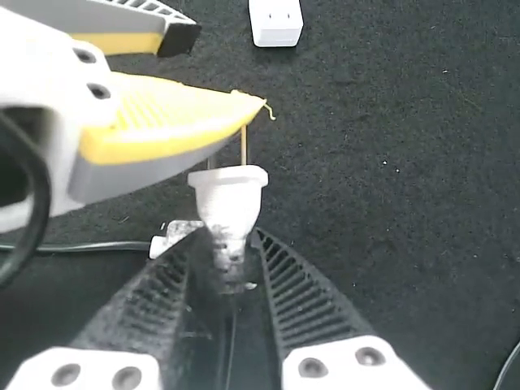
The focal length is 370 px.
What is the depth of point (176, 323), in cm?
8.8
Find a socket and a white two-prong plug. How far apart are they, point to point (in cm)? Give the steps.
Socket: pixel (276, 20), depth ≈ 22.6 cm
White two-prong plug: pixel (227, 191), depth ≈ 11.3 cm
Gap in the image plane ≈ 10.6 cm
Depth gap = 22.6 - 11.3 = 11.3 cm
Distance = sqrt(gap in the image plane^2 + depth gap^2) = sqrt(10.6^2 + 11.3^2) = 15.5 cm
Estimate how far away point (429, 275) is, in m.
0.208
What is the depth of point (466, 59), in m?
0.259
